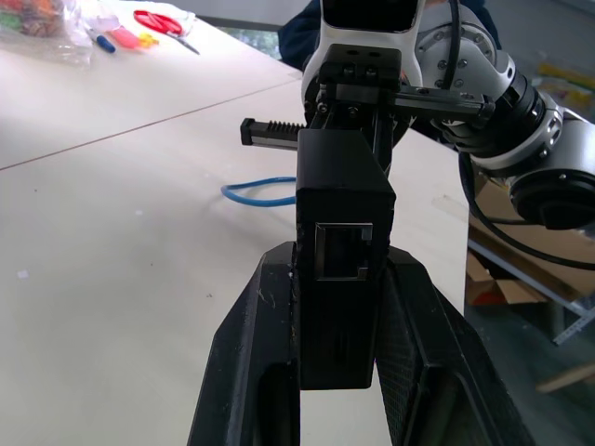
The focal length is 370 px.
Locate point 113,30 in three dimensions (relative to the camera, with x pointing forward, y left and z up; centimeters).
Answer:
(47.1, 24.3, 25.7)

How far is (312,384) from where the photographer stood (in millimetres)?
90

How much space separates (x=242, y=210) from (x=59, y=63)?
27.0 cm

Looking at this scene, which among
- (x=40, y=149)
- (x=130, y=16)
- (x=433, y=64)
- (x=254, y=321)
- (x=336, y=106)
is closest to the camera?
(x=254, y=321)

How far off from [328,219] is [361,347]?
0.105 feet

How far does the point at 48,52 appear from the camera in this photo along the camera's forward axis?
0.379 metres

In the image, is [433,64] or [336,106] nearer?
[336,106]

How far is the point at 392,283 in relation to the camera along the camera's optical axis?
0.253 feet

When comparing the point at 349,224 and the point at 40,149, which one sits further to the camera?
the point at 40,149

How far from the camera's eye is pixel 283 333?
6.2 centimetres

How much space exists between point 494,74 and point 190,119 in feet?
0.993

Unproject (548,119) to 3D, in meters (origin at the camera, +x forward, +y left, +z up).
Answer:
(0.245, -0.168, 0.073)

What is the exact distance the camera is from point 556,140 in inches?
9.95

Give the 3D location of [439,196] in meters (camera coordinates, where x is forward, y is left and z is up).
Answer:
(0.490, -0.188, 0.040)

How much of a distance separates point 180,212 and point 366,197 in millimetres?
236

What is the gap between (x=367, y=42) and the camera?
168 mm

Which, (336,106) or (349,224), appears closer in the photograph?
(349,224)

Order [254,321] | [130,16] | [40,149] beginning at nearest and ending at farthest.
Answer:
[254,321], [40,149], [130,16]

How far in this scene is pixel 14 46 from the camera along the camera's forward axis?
0.363 meters

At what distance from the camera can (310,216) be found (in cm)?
7.8

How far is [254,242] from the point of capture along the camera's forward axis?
0.293 meters

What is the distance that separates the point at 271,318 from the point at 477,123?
132 mm
